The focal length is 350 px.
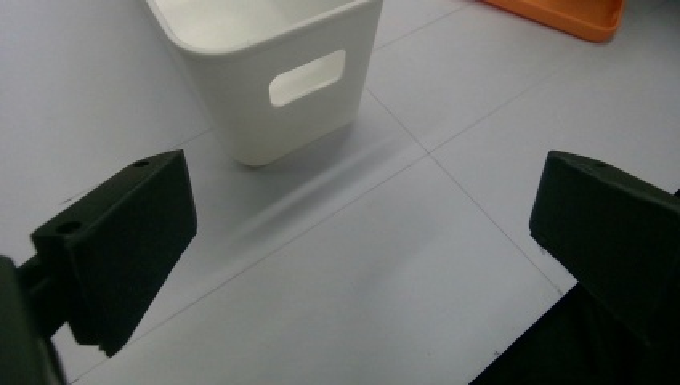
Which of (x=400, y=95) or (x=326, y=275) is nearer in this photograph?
(x=326, y=275)

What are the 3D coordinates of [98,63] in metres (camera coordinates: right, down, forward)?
(-0.172, -0.092, 0.246)

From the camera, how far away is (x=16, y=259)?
18.1 cm

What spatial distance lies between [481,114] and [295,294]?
0.171 meters

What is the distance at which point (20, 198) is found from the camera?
19.7cm

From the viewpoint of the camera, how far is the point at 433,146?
0.225 metres

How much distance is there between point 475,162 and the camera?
221 millimetres

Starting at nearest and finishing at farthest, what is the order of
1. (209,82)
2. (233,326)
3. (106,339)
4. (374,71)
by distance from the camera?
(106,339) → (209,82) → (233,326) → (374,71)

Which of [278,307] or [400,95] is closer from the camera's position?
[278,307]

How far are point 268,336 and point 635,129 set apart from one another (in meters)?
0.274

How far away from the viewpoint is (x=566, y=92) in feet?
0.825

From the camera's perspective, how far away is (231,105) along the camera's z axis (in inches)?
5.99

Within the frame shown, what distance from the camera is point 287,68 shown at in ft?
0.486

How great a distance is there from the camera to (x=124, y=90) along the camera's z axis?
236 mm

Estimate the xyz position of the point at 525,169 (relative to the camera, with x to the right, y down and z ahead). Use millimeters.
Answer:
(118, -15, 220)

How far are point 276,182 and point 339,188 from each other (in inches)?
1.48

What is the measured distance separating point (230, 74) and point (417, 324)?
5.71 inches
